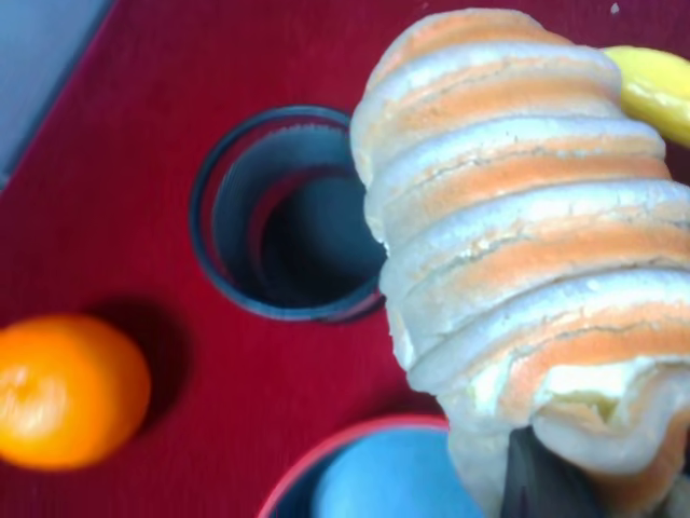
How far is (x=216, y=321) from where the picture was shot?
0.35 metres

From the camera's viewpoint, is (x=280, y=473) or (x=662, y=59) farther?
(x=280, y=473)

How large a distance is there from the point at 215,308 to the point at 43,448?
0.11 m

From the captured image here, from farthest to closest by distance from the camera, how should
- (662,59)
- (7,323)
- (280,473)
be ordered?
(7,323) → (280,473) → (662,59)

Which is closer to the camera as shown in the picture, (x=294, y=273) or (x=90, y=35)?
(x=294, y=273)

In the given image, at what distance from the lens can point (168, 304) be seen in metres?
0.35

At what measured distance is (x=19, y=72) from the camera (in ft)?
1.17

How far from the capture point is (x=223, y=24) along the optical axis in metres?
0.37

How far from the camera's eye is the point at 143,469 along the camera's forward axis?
0.34m

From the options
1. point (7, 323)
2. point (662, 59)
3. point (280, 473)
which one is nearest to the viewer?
point (662, 59)

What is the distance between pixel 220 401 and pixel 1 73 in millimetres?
207

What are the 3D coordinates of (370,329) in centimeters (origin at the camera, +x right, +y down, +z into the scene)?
(1.0, 3.5, 33.5)

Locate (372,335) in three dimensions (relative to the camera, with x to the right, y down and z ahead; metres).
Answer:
(0.011, 0.038, 0.335)

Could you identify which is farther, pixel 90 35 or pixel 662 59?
pixel 90 35

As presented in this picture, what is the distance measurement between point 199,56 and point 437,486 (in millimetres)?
260

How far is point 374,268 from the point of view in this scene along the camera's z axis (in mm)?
329

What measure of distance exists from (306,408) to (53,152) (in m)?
0.20

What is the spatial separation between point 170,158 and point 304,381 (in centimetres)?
14.4

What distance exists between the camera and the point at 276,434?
33.6 cm

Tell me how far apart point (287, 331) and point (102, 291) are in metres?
0.11

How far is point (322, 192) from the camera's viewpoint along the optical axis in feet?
1.11

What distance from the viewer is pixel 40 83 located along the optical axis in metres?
0.37

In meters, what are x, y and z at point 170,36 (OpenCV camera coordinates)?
(-0.102, -0.128, 0.373)
